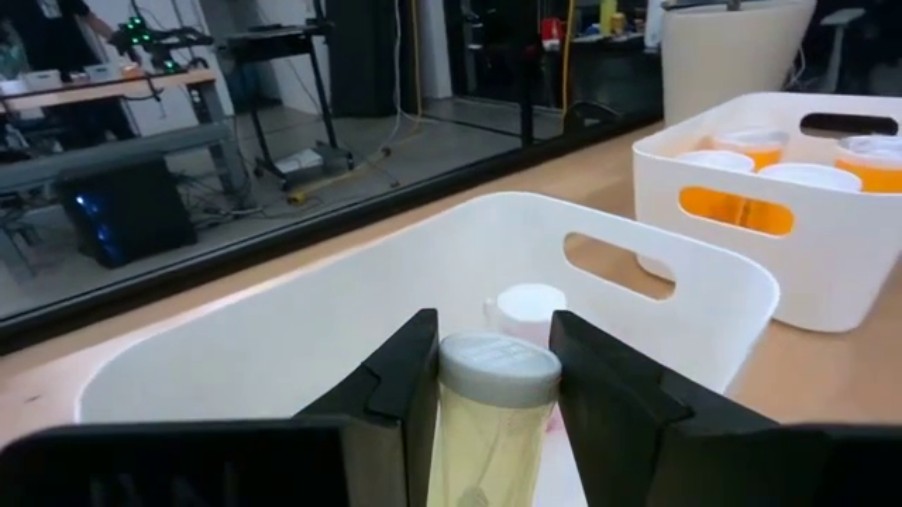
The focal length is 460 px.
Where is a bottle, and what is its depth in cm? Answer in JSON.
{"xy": [499, 372], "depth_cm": 9.0}
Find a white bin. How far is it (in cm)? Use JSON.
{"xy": [245, 361], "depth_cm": 16.9}
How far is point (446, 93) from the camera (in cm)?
463.6
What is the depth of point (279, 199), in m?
2.951
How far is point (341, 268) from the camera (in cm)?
19.5
